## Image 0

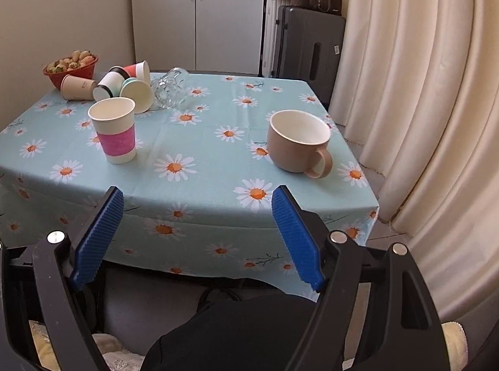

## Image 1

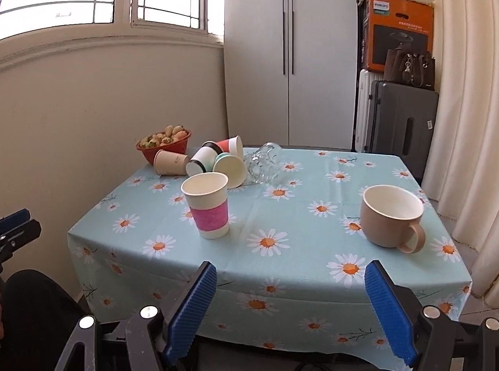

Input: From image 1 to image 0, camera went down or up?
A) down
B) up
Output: A
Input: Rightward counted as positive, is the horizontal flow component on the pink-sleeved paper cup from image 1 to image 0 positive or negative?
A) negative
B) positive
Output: A
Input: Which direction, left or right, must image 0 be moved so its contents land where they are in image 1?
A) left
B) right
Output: B
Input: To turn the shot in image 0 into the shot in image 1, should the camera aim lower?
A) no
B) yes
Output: A
